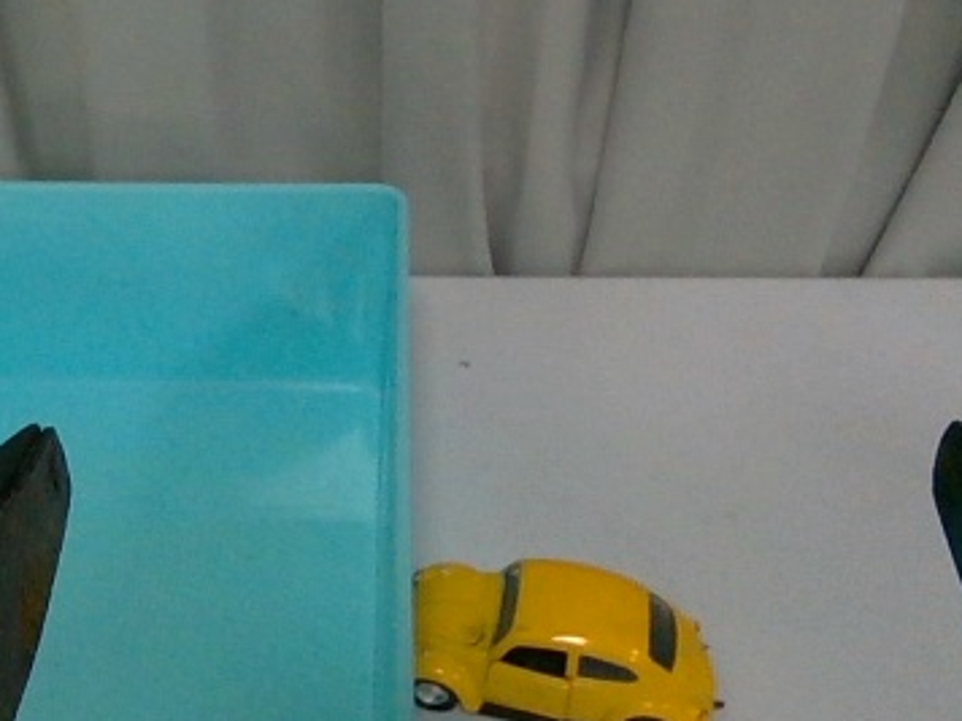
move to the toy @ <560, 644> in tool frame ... Right by 4.5 centimetres, down by 21.6 centimetres and forward by 14.5 centimetres.
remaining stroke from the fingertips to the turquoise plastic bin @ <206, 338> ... 30.9 centimetres.
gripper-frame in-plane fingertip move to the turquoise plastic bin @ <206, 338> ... Left by 8.9 centimetres and down by 22.1 centimetres.
